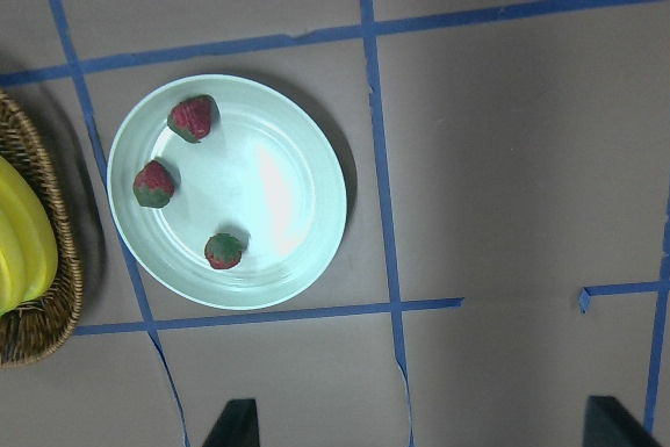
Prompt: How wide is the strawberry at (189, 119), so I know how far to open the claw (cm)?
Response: Approximately 3.2 cm.

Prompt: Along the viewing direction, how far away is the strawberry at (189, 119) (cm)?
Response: Roughly 41.2 cm from the viewpoint.

